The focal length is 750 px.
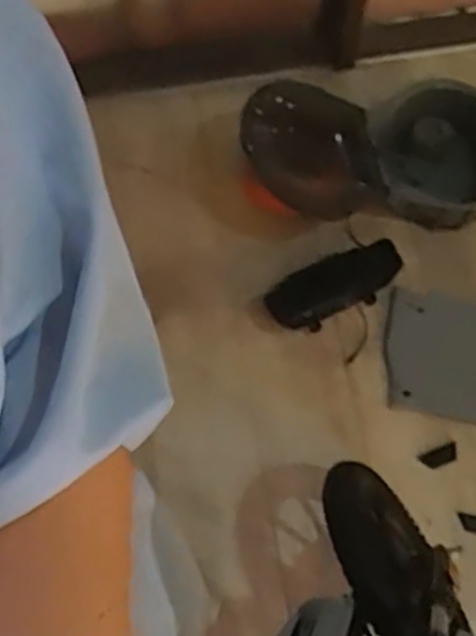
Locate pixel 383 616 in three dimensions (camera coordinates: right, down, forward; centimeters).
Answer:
(19.6, 40.3, 101.5)

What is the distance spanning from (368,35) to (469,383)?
97.0 centimetres

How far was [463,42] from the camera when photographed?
1.726 m

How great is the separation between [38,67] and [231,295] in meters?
1.199

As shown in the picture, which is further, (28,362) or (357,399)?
(357,399)

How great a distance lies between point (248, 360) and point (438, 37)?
2.993 feet

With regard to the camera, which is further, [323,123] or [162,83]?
[162,83]

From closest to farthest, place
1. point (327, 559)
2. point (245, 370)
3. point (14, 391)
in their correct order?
point (14, 391) → point (327, 559) → point (245, 370)

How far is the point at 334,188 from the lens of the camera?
1374 millimetres

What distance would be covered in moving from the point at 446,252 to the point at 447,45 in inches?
20.83

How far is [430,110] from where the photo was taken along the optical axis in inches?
61.66

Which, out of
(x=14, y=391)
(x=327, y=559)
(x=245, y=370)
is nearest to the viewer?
(x=14, y=391)

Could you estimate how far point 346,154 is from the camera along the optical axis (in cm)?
145.0

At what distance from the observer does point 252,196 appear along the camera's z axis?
5.013ft

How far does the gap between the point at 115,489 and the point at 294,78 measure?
4.216 feet

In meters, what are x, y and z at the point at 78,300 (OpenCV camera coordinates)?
(-0.070, -0.008, 0.327)

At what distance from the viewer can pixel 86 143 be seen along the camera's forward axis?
324 mm

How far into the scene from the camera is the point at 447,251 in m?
1.509

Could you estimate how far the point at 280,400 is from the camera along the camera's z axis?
4.775ft

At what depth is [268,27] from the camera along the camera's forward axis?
155.9 centimetres

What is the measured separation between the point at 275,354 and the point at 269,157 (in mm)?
384

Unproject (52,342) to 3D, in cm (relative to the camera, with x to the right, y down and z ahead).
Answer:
(-8.1, 1.1, 32.6)

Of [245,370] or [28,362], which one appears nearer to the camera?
[28,362]
